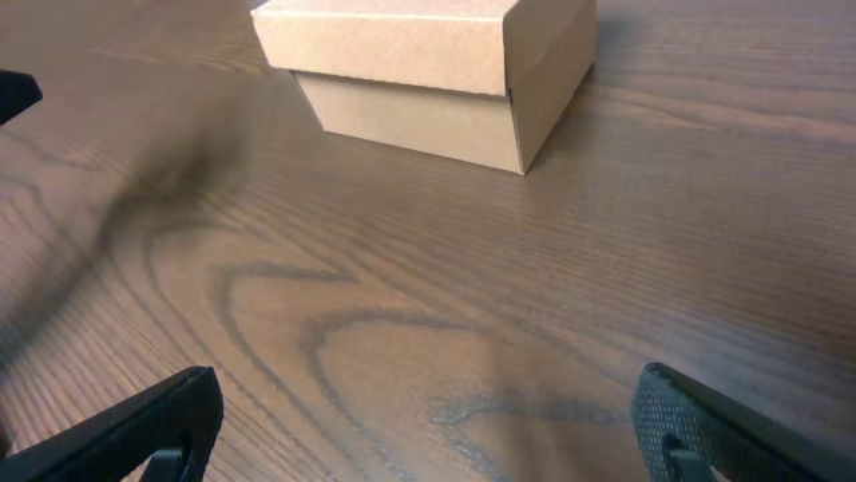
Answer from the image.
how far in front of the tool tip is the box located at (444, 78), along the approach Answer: The box located at (444, 78) is 0.190 m ahead.
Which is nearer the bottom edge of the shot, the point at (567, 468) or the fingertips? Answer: The point at (567, 468) is nearer the bottom of the shot than the fingertips.
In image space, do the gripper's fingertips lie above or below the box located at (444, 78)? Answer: In the camera image, the gripper's fingertips are below the box located at (444, 78).
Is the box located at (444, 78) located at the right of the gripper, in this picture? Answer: yes
